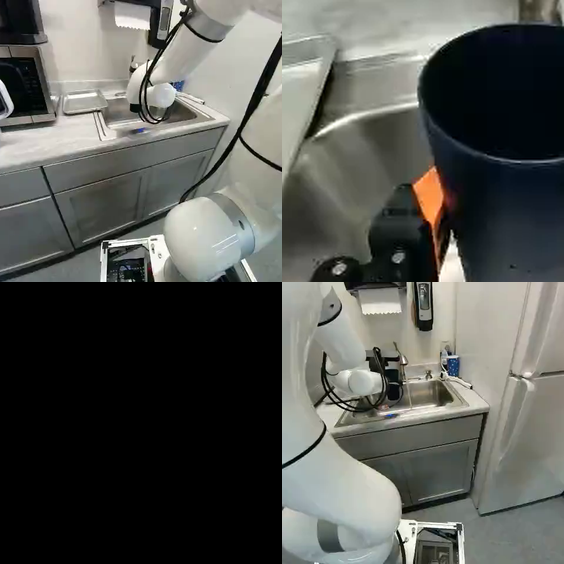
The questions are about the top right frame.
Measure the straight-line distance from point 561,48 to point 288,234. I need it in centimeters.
Roughly 29.4 cm.
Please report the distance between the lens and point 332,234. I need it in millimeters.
Roughly 384 mm.
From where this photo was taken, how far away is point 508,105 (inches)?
Roughly 6.1 in.
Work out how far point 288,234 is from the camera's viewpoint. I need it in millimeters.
Roughly 347 mm.
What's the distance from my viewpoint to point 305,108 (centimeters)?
Roughly 37.8 cm.
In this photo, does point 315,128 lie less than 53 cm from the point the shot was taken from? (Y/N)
Y.
